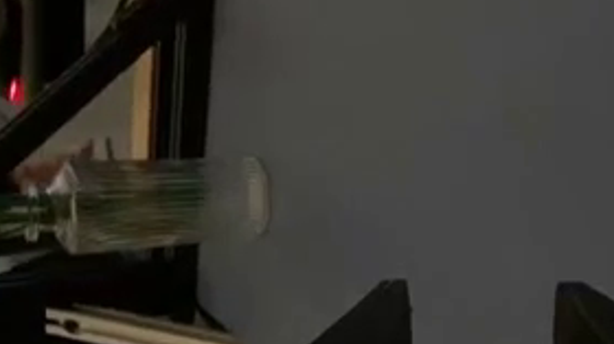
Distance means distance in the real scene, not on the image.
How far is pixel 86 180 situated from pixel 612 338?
0.363 m

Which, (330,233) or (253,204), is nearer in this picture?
(330,233)

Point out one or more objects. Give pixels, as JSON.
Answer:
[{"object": "clear glass vase", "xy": [152, 202]}]

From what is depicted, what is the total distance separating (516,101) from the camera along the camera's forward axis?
259 mm

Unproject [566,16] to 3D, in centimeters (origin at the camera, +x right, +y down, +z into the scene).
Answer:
(8.9, -5.3, 23.6)

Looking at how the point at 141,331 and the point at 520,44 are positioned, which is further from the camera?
the point at 141,331

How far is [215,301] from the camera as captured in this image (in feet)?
1.744

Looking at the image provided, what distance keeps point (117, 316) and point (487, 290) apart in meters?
0.321

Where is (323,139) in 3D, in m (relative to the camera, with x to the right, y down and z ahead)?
(0.010, -0.017, 0.387)

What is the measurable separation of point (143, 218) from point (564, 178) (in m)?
0.255

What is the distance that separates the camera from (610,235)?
22.3cm

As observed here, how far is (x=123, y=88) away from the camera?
61.0 cm

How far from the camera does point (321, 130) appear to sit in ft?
1.277

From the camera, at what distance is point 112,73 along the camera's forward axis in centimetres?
50.3

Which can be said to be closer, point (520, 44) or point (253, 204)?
point (520, 44)

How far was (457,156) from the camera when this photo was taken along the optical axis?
291 mm

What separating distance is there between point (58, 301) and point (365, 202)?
274 mm

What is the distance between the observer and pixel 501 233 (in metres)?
0.270
